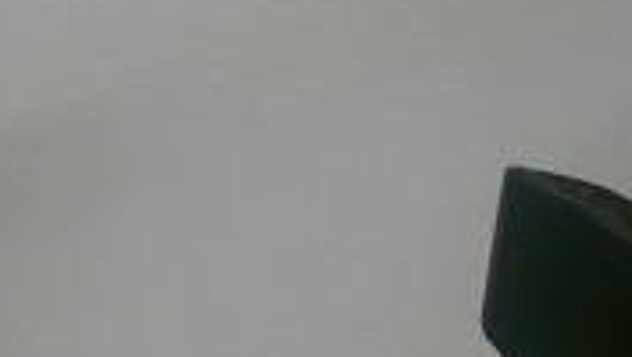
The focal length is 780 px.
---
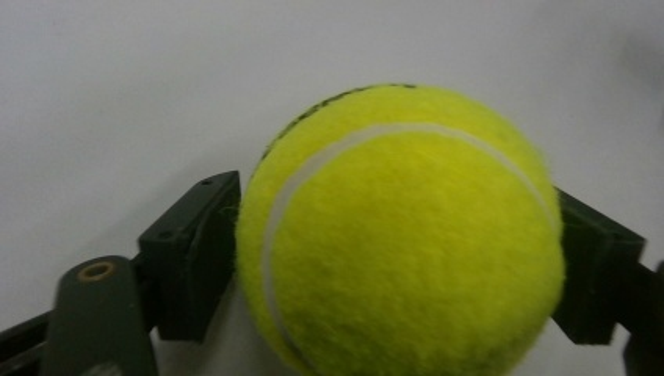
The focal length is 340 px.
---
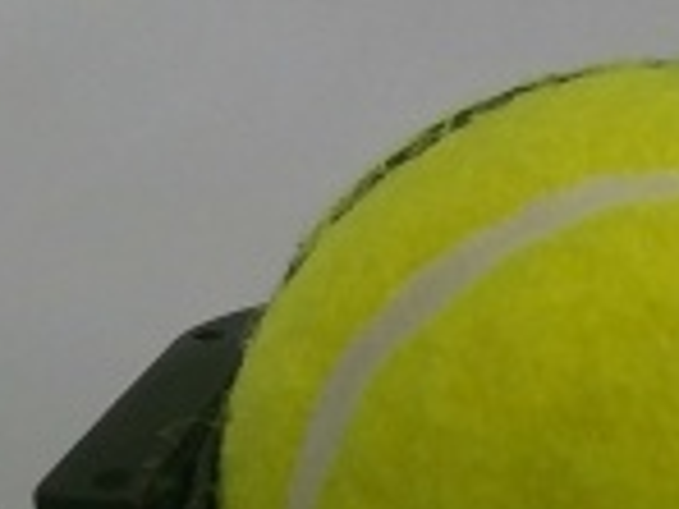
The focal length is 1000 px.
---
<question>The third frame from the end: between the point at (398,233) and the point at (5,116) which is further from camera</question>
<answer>the point at (398,233)</answer>
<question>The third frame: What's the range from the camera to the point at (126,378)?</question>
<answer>218 mm</answer>
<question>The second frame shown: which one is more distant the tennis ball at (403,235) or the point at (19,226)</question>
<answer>the point at (19,226)</answer>
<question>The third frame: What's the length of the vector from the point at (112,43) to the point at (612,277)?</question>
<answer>233 mm</answer>
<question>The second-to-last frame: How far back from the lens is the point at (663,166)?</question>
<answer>162 mm</answer>
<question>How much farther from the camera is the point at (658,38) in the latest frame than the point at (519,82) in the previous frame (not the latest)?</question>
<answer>113 mm</answer>
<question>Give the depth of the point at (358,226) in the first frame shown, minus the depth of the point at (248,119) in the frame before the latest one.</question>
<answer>168 mm</answer>
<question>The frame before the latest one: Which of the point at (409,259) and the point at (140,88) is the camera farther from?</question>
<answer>the point at (140,88)</answer>
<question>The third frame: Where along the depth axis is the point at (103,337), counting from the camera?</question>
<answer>223 mm</answer>
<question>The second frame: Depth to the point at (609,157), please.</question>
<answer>158 mm</answer>
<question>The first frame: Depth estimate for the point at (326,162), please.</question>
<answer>300 mm</answer>
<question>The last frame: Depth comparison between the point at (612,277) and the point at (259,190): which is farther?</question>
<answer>the point at (259,190)</answer>
